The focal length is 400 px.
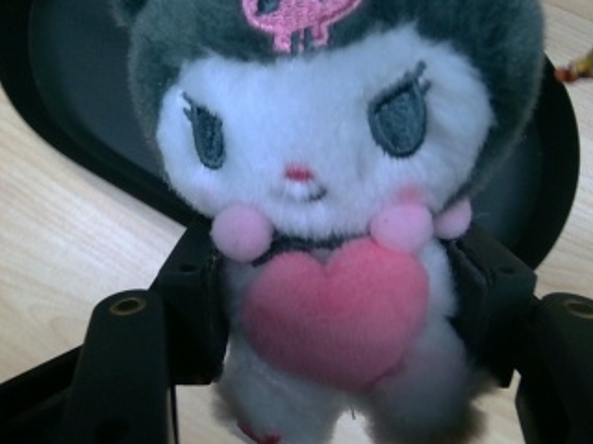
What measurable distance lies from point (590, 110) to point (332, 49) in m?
0.205

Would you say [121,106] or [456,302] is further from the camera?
[121,106]

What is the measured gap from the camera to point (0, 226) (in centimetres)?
22.7

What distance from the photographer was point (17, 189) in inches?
8.88

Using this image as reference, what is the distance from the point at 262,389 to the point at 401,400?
0.026 m

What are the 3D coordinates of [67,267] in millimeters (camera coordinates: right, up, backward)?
(-129, -26, -226)

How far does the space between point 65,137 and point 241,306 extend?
0.603 ft

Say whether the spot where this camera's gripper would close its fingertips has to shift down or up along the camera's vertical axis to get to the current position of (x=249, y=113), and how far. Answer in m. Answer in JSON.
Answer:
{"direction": "up", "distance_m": 0.025}

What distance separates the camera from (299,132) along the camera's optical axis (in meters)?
0.068

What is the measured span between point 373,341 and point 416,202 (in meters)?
0.026

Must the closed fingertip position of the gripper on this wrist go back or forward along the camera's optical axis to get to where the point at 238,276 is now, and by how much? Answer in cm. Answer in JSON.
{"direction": "back", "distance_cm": 3.1}

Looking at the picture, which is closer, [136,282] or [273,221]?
[273,221]

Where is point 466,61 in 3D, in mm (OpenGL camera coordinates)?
(27, 26, -64)

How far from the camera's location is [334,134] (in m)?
0.067

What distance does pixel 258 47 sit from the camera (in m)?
0.066

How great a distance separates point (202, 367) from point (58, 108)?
20.3cm

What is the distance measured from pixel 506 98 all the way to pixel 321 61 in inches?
1.25

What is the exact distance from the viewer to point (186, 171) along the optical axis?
0.254 ft

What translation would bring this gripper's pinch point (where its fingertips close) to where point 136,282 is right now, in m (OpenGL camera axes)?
(-0.098, -0.027, -0.112)

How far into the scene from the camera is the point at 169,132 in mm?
76

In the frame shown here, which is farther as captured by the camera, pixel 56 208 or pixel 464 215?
pixel 56 208

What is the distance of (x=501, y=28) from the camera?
0.063m

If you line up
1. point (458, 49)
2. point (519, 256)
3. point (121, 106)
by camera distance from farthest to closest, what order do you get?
point (121, 106)
point (519, 256)
point (458, 49)

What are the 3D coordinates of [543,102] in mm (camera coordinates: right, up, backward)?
(117, 57, -190)

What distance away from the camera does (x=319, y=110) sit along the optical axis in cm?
6.6

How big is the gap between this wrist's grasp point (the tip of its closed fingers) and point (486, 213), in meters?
0.134

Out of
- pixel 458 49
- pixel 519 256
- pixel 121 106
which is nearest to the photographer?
pixel 458 49
